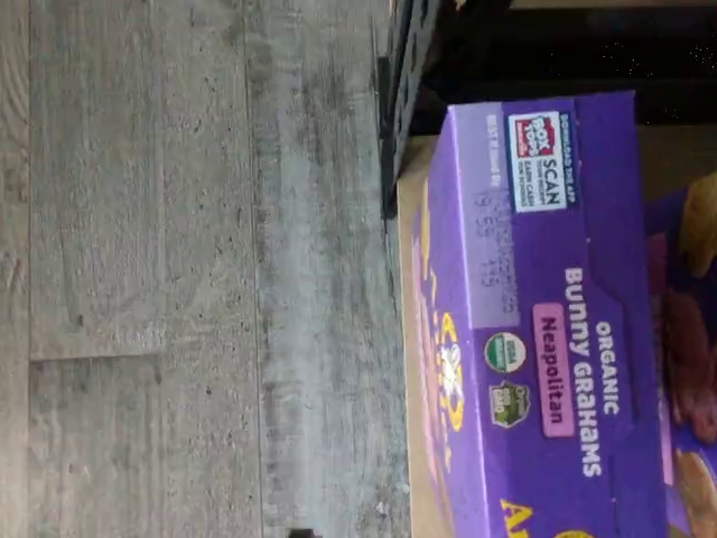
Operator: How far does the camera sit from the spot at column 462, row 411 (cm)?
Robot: 18.1 cm
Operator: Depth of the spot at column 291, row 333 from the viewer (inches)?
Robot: 17.1 in
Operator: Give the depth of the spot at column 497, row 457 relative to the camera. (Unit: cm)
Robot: 16.2 cm
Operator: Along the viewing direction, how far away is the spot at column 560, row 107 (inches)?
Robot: 6.7 in
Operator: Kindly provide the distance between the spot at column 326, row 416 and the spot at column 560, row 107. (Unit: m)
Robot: 0.299 m
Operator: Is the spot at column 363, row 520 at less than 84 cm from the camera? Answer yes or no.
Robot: yes
